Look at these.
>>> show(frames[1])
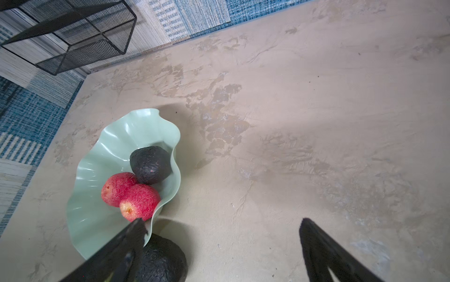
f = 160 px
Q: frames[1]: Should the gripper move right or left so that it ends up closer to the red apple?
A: left
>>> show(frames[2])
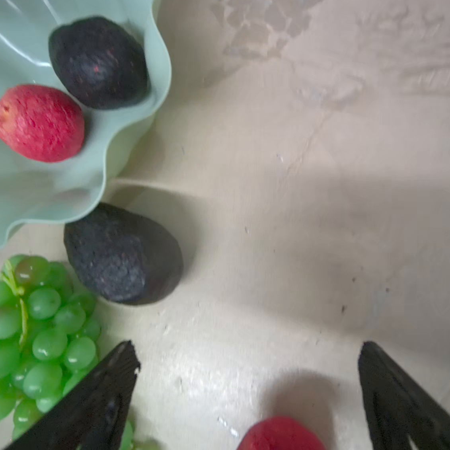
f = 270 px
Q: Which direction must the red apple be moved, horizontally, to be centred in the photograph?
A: right
